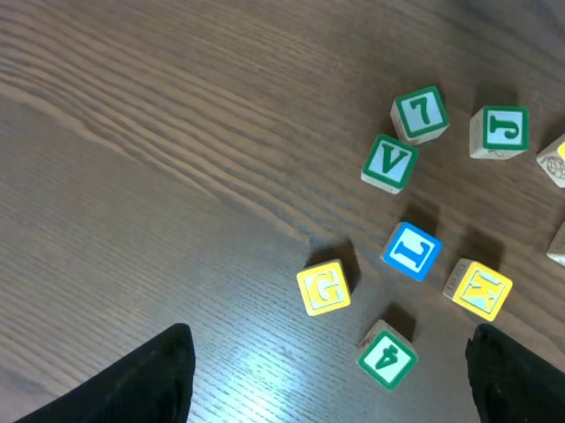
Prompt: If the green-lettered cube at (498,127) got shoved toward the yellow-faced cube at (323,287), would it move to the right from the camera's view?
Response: no

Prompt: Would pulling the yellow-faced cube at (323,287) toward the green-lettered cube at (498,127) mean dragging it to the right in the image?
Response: yes

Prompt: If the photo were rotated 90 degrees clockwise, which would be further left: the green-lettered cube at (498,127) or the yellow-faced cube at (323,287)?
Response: the yellow-faced cube

